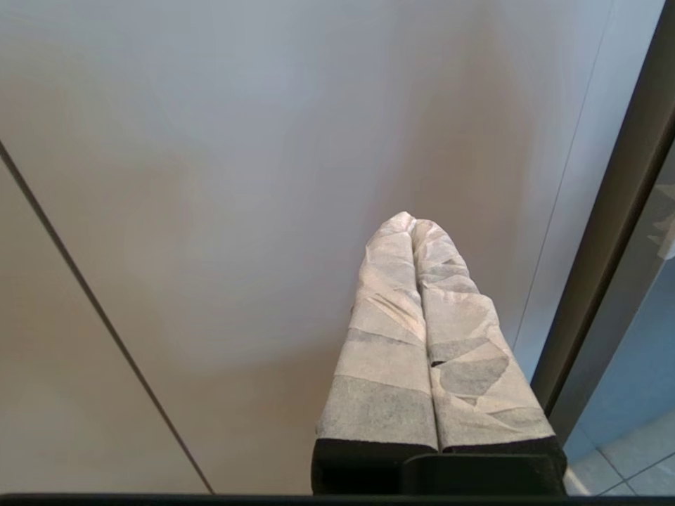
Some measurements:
- What's nearer the camera in this picture, the point at <320, 246> or the cabinet panel located at <236, 175>?
- The cabinet panel located at <236, 175>
- How far away does the point at <37, 319> sit from the point where this was shot?
- Approximately 36.9 cm
- Can you estimate how far the cabinet panel located at <236, 175> is from the point at <30, 364>?
- Approximately 23.5 cm
- How far away from the viewer does the point at <576, 213> sit?
- Approximately 53.6 cm
- From the camera's point of view, is the point at <30, 364> or the point at <583, 289> farther away?
- The point at <583, 289>
- How much extra depth does the point at <176, 343> have over the point at <45, 192>?
- Approximately 12.2 cm
- What's the as-the-crow-flies distance from the point at <37, 319> to the point at <176, 343>?
- Approximately 11.0 cm
